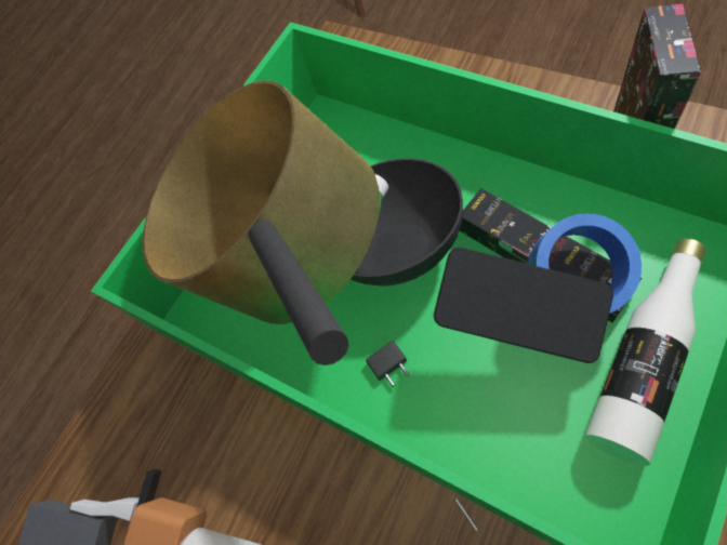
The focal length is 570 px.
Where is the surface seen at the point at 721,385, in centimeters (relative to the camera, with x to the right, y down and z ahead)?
(33.7, 10.6, 52.5)

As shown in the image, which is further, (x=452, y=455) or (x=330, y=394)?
(x=330, y=394)

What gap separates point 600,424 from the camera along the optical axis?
51.6 cm

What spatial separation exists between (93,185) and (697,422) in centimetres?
196.8

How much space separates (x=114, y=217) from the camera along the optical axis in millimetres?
1925

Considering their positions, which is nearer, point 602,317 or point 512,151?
point 602,317

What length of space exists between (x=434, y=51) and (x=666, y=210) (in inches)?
15.30

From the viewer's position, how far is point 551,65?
184.9cm

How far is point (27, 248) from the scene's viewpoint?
1.939 meters

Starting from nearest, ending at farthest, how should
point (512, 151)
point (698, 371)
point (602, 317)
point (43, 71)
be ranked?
point (602, 317), point (698, 371), point (512, 151), point (43, 71)

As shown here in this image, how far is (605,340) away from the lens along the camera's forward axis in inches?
23.49

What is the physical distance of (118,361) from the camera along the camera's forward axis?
702 mm

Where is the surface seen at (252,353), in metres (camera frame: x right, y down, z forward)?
(-0.128, 0.093, 0.670)

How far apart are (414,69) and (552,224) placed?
242mm

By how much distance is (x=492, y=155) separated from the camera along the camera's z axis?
2.364 feet

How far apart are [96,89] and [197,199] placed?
1.904 m

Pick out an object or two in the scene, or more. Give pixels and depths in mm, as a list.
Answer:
- bottle (649, 363): 521 mm
- pot (300, 205): 456 mm
- phone (524, 305): 521 mm

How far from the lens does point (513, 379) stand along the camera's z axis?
0.599m
